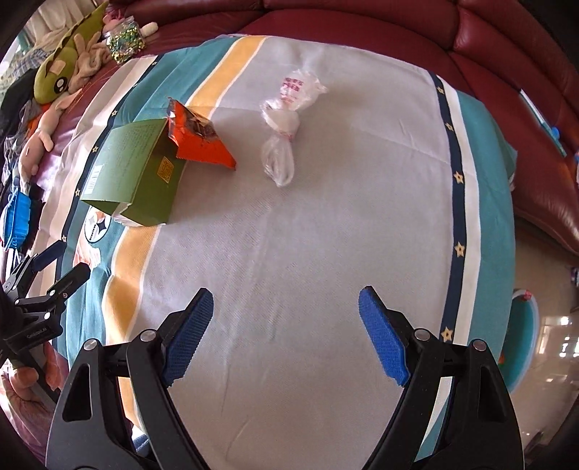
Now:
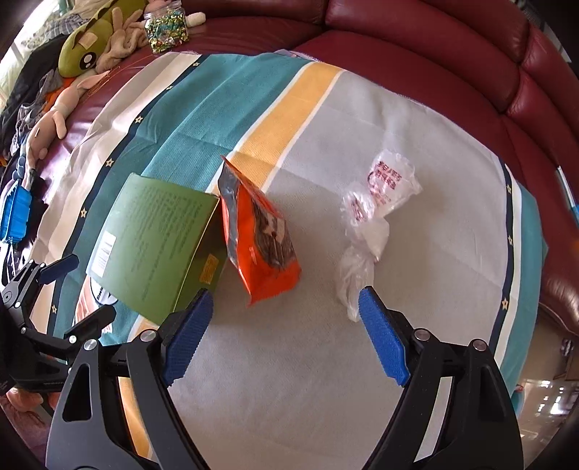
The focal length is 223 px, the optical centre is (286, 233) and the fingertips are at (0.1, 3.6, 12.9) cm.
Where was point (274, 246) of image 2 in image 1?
[198, 126]
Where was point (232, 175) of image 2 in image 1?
[172, 100]
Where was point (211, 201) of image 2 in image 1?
[163, 121]
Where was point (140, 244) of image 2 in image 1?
[118, 159]
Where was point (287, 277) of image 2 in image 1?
[212, 149]
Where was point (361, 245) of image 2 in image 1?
[274, 130]
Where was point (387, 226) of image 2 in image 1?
[294, 113]
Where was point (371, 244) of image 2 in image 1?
[280, 126]
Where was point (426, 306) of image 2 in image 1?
[356, 177]
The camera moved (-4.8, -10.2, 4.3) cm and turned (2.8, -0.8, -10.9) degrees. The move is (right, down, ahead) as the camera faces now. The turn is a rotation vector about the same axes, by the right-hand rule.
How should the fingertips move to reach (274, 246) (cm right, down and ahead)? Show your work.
In image 1: (198, 126)
Lens distortion: too large to triangulate
Depth by eye ≈ 12.5 cm
Right of the camera = (x - centre x) · depth / focal length = (274 - 286) · 12.5 / 223 = -0.7 cm
Down from the camera = (y - centre y) · depth / focal length = (246 - 233) · 12.5 / 223 = 0.7 cm
From the fingertips = (right, down, depth) - fingertips = (-0.7, 0.7, 12.5) - (0.1, 3.6, 12.9) = (-0.8, -2.9, -0.4) cm
If I closed now, would that point be between the fingertips? no
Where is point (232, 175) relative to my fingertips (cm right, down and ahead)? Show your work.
In image 1: (172, 100)
Lens distortion: too large to triangulate
Depth by eye ≈ 13.0 cm
Right of the camera ≈ -3.3 cm
Down from the camera ≈ -3.5 cm
From the fingertips = (right, down, depth) - fingertips = (-3.3, -3.5, 13.0) - (0.1, 3.6, 12.9) = (-3.4, -7.1, 0.1) cm
If I closed now, would that point be between the fingertips? no
